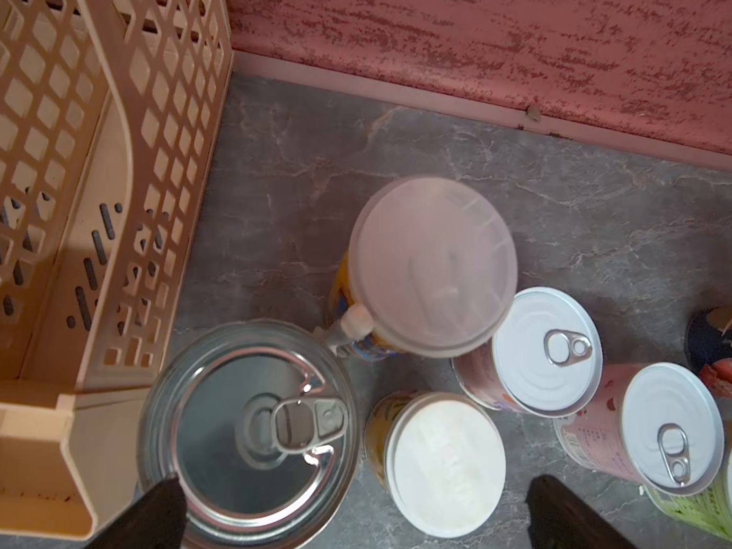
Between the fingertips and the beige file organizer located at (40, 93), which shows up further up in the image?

the beige file organizer located at (40, 93)

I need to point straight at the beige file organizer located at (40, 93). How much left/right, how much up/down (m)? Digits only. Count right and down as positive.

[-0.183, -0.092]

